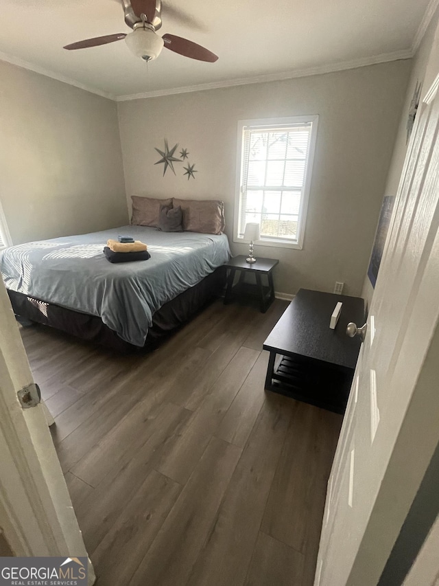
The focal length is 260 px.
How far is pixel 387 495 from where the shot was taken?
1.07 ft

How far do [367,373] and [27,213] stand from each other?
3618mm

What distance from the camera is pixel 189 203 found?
11.3ft

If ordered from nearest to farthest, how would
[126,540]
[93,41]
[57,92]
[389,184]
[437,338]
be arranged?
[437,338] < [126,540] < [93,41] < [389,184] < [57,92]

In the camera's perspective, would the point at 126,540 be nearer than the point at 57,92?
Yes

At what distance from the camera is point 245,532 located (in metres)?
1.08

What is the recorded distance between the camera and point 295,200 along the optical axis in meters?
3.05

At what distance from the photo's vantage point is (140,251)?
2250 millimetres

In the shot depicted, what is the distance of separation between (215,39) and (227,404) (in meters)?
2.87

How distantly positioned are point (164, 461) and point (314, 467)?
782 millimetres

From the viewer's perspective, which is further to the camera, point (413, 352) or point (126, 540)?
point (126, 540)

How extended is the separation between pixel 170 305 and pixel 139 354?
0.51 m

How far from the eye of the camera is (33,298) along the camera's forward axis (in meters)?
2.38

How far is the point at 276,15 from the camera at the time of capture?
181cm

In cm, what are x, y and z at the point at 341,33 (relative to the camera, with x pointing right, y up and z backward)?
(94, 200, -199)

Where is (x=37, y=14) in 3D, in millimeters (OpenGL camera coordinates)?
(-1300, 1988, -1839)

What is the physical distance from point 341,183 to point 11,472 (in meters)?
3.20

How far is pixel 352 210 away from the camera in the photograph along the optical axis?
109 inches

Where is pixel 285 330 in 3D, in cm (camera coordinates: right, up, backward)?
(47, -27, -183)

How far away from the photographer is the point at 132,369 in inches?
79.1

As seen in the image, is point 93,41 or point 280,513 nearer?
point 280,513

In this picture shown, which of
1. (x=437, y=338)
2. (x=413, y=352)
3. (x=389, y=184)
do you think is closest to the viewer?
(x=437, y=338)

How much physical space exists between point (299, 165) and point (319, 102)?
0.59m
